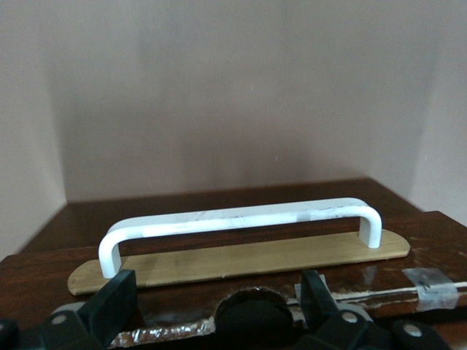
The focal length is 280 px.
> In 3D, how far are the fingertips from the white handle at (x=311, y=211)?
It's 0.069 m.
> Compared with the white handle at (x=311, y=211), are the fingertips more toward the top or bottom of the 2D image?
The fingertips are nearer the bottom of the 2D image than the white handle at (x=311, y=211).
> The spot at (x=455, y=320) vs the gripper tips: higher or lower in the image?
In the image, the spot at (x=455, y=320) appears lower than the gripper tips.
